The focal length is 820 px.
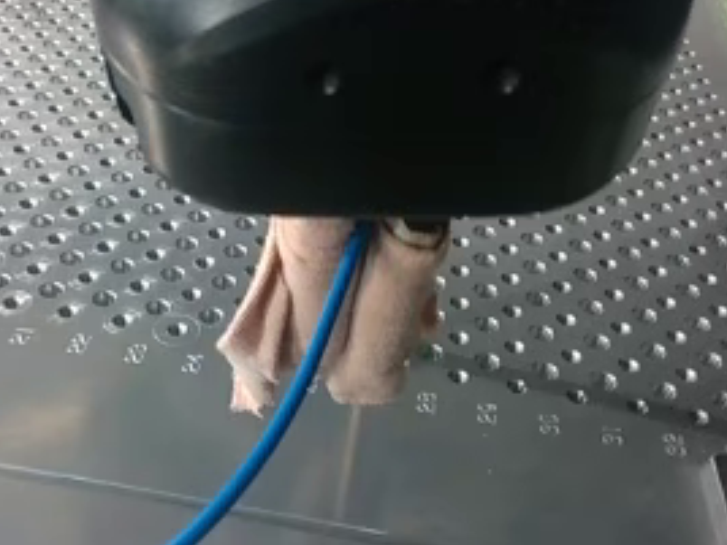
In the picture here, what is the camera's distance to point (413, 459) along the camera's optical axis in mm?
254

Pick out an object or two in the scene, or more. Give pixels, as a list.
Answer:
- blue cable (286, 402)

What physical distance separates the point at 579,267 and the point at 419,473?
0.13m

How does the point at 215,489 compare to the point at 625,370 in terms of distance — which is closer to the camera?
the point at 215,489

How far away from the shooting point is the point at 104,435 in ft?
0.81

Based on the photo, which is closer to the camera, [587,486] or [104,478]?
[104,478]

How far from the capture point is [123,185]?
1.159 feet

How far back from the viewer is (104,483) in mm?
232

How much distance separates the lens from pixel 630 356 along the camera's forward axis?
0.30 m

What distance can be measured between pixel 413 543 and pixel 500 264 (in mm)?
140

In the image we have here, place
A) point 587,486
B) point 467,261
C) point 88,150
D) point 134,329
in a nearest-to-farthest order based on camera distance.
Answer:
point 587,486 < point 134,329 < point 467,261 < point 88,150

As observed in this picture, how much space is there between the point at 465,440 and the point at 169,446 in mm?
93

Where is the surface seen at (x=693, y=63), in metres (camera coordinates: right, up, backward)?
(0.200, 0.127, -0.525)

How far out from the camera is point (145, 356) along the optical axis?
0.899ft

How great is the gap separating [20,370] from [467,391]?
0.15m

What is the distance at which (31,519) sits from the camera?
0.22 m

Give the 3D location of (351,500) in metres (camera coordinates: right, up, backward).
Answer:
(-0.004, -0.066, -0.239)

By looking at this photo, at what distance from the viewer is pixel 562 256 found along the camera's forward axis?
0.35 meters
